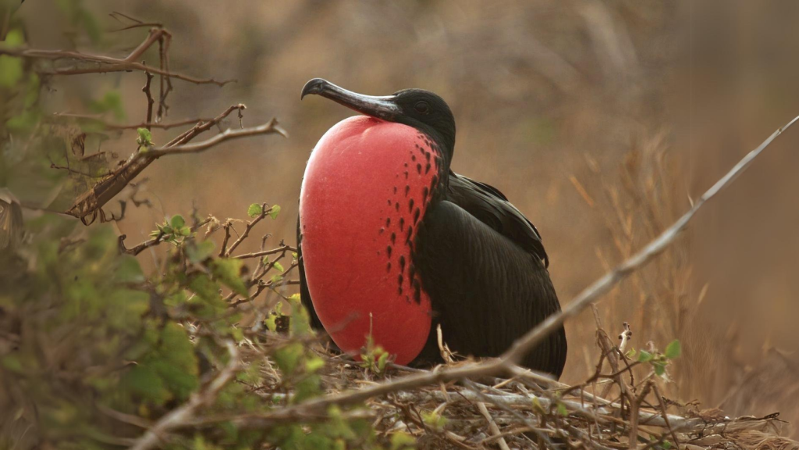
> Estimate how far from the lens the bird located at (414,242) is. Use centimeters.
about 177.9 centimeters
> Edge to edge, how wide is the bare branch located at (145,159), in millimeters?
about 13 millimeters
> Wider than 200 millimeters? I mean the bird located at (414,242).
yep
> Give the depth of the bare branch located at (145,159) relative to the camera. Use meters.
about 1.445 meters
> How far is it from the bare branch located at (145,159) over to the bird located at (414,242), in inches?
about 17.3 inches
